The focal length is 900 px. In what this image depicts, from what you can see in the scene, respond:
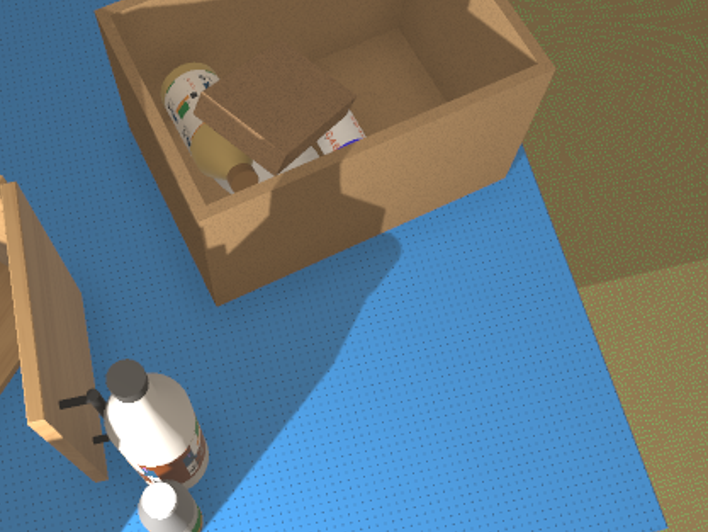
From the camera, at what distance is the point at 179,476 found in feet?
2.805

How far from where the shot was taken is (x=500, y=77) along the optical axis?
3.214 ft

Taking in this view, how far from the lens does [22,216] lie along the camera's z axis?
754mm

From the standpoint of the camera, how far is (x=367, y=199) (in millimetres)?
950

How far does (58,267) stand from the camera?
881 millimetres

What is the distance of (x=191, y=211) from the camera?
0.831 meters

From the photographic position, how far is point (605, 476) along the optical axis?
37.93 inches

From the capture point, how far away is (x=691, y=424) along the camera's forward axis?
65.43 inches

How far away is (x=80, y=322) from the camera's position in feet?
3.117
